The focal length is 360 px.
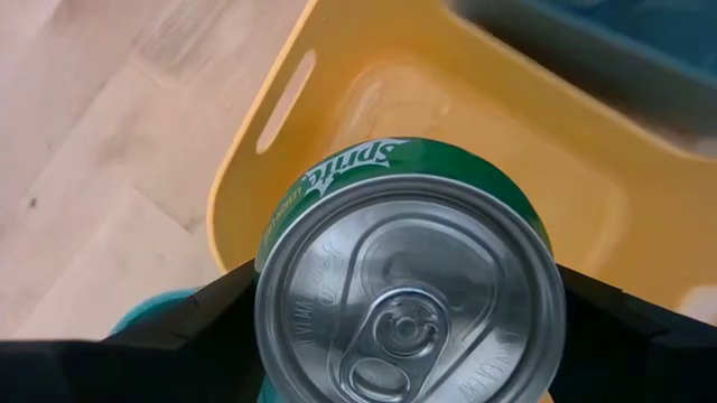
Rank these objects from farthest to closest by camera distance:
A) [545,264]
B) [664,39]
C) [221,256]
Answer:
[664,39] > [221,256] > [545,264]

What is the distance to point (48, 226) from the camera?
226 mm

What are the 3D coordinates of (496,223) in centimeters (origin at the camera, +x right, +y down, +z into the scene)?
(2.7, 0.4, 7.2)

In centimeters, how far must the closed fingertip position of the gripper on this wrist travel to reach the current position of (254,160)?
8.0

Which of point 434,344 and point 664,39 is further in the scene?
point 664,39

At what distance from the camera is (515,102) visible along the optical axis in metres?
0.199

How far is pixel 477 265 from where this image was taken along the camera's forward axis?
7.4cm

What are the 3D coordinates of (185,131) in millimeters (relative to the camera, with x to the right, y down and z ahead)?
(-106, -44, 218)

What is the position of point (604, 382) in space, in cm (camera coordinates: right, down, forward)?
(4.5, 3.3, 6.7)

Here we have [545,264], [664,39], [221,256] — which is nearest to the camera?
[545,264]

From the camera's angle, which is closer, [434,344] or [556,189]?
[434,344]

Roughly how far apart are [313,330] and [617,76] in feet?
0.674

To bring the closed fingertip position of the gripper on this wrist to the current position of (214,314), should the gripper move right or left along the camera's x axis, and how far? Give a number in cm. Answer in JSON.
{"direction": "left", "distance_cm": 3.7}

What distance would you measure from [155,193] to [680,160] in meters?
0.278

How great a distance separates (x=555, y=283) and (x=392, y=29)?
154mm

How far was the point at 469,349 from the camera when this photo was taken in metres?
0.075

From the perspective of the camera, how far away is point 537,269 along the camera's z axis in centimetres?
7.1

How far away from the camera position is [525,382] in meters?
0.074

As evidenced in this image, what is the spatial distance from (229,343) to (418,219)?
0.045 metres

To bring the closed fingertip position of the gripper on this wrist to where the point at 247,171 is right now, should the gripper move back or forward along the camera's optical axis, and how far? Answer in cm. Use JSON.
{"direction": "forward", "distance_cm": 4.2}

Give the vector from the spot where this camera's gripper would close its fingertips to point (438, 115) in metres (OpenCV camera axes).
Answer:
(0.035, -0.071, 0.102)

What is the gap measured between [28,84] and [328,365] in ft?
0.861

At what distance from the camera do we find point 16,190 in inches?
8.81

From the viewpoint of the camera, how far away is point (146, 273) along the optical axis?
8.93 inches

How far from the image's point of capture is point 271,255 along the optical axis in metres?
0.074

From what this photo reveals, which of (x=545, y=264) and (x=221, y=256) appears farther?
(x=221, y=256)

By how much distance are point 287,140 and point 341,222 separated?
11.1 centimetres
